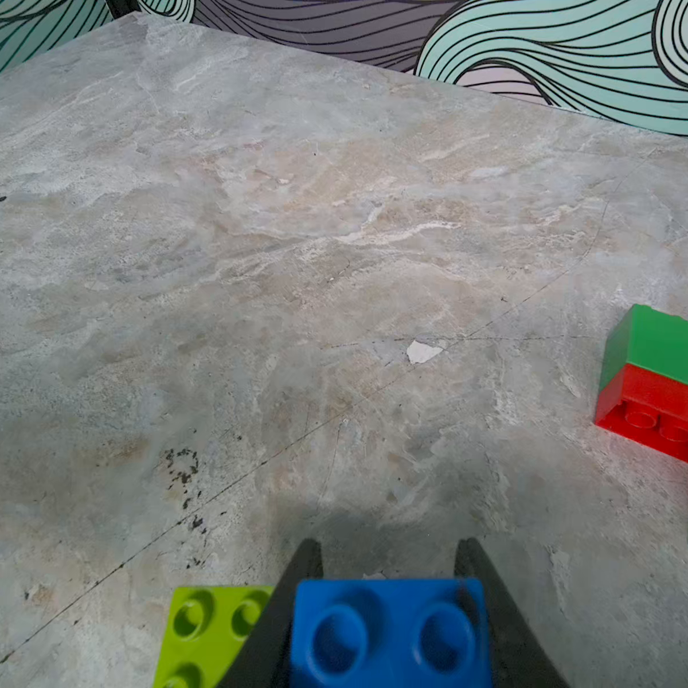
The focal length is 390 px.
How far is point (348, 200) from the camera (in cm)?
31.1
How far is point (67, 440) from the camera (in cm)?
19.9
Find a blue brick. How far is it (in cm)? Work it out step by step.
Pixel: (376, 634)
Edges: (292, 633), (488, 633)
Size in the image = 488 - 292 = 196 px
True size ≈ 3.3 cm
Depth = focal length × true size / size in the image = 390 × 3.3 / 196 = 6.6 cm
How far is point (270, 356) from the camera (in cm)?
23.0
